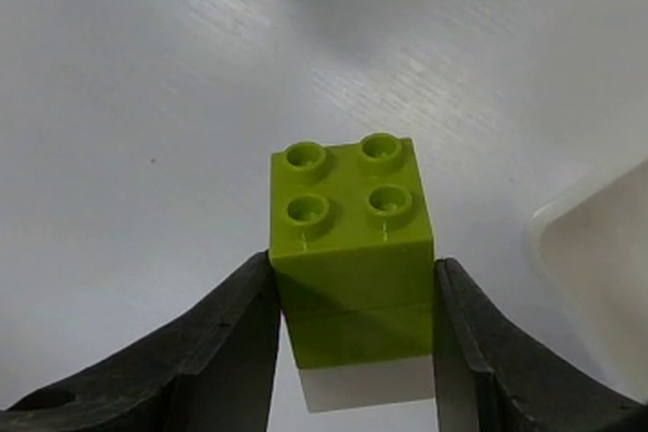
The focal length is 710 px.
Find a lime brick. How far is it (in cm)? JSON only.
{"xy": [353, 245], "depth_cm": 13.5}
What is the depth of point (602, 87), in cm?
32.9
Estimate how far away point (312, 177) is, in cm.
14.9
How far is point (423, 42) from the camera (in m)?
0.345
